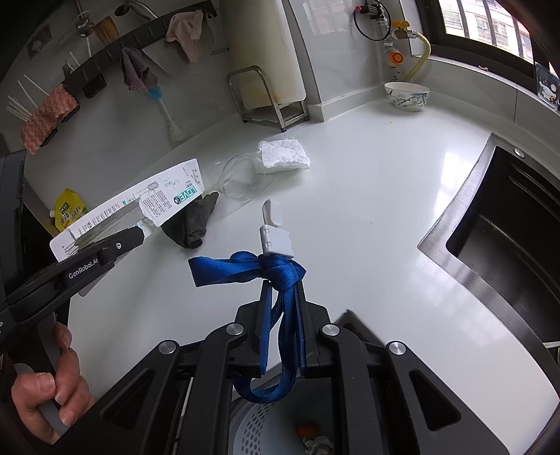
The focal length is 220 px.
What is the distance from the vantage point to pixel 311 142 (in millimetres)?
379

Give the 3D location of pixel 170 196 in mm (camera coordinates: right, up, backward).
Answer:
(-125, 48, -218)

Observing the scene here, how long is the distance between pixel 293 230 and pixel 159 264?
0.20 m

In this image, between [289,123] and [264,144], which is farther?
[289,123]

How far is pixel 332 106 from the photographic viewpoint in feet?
1.36

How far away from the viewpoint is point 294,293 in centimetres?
10.2

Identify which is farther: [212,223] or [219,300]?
[212,223]

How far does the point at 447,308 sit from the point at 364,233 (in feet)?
0.39

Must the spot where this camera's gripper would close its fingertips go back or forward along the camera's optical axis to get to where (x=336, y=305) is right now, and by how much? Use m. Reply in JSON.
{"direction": "forward", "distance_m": 0.051}

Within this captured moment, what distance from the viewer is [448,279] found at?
0.15m

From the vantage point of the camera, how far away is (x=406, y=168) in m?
0.26

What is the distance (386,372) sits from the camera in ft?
0.19

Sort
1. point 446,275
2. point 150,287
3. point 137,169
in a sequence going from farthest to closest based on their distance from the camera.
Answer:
1. point 137,169
2. point 150,287
3. point 446,275

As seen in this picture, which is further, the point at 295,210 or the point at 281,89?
the point at 281,89

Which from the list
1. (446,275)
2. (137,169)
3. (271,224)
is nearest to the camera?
(271,224)

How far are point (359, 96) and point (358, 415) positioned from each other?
0.60 meters

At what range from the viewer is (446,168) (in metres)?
0.24

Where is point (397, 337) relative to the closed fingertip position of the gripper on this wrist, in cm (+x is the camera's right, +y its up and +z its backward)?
(9.4, -4.4, -1.5)

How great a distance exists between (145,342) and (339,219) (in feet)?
0.92

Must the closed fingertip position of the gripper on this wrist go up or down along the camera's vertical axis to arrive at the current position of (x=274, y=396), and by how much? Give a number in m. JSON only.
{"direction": "down", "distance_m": 0.038}

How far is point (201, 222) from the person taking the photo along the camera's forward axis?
10.51 inches

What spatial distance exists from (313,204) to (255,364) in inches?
8.95

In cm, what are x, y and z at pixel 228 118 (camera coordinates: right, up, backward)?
(-15.9, 36.1, -56.0)

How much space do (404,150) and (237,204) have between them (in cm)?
28.6

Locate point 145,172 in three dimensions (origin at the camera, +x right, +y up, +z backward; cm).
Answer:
(-39.2, 19.0, -51.0)

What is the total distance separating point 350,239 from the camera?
0.722 ft

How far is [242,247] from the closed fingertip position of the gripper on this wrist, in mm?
139
